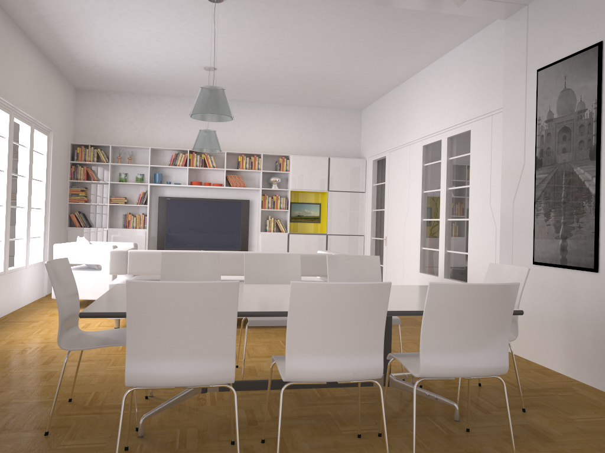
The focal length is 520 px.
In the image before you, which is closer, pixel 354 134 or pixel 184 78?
pixel 184 78

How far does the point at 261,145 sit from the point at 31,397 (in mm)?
7206

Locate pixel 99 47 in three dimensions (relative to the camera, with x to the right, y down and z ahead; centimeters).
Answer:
(-275, -228, 709)

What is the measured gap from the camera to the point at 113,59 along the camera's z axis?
299 inches

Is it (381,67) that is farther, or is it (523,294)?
(381,67)

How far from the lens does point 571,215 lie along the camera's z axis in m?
4.27

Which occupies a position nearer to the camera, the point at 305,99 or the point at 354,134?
the point at 305,99

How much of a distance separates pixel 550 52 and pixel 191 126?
6.74 metres

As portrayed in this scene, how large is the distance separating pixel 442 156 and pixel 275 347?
3535 mm

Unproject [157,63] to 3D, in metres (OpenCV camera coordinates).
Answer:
(-2.15, -2.25, 7.76)

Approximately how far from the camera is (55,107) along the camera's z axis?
8100 mm

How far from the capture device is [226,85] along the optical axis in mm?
8890

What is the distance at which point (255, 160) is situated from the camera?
385 inches

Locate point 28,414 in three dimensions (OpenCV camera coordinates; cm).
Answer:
(-163, 119, 311)

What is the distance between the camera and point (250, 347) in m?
4.98

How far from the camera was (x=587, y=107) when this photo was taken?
13.6 ft

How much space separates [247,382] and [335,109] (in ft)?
25.7

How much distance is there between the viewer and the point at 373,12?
5659 mm

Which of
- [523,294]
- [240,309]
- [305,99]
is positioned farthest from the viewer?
[305,99]

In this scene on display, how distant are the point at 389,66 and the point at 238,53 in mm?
2169

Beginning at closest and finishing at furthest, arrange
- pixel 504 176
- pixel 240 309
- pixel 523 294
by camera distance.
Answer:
pixel 240 309
pixel 523 294
pixel 504 176

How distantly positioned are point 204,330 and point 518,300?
2.18 meters

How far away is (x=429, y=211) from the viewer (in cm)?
739
